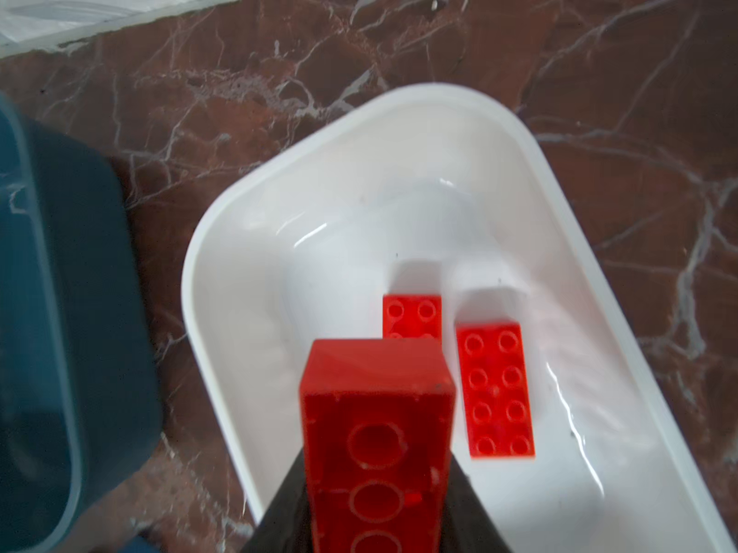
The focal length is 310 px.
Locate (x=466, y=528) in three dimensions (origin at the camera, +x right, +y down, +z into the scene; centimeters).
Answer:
(1.9, 4.7, 6.1)

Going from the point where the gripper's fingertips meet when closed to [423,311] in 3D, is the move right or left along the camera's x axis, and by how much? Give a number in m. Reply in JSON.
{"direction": "right", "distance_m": 0.029}

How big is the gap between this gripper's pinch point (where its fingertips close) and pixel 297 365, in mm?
107

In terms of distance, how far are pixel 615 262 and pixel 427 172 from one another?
111 millimetres

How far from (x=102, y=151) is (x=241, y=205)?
17.7 cm

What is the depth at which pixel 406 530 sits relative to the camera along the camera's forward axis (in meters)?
0.07

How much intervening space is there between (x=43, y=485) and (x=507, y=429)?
321 millimetres

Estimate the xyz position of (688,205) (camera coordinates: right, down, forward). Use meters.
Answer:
(0.166, -0.035, 0.161)

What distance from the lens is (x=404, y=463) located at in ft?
0.21

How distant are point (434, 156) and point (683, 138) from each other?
5.15 inches

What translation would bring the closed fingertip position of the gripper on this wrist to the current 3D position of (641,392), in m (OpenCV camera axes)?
(0.094, -0.014, 0.012)

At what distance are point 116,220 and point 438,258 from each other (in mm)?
214

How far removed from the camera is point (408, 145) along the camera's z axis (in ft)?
0.50

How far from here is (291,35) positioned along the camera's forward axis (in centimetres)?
20.7

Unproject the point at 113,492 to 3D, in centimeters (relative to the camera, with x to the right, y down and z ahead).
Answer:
(-18.8, 14.9, 23.0)

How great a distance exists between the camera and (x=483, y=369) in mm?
156

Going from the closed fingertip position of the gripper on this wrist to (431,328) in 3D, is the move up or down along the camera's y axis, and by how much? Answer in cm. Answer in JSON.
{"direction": "up", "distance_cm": 2.5}

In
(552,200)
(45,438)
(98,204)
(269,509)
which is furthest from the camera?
(45,438)

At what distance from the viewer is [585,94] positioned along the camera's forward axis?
0.563 ft

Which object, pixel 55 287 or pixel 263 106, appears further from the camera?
pixel 263 106

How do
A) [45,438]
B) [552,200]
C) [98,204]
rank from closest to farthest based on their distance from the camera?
[552,200] → [98,204] → [45,438]

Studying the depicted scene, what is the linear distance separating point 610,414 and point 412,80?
194 millimetres

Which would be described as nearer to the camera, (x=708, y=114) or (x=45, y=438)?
(x=708, y=114)

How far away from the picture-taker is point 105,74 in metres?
0.24

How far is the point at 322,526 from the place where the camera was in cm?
6.9

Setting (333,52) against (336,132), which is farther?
(333,52)

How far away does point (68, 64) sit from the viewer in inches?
9.59
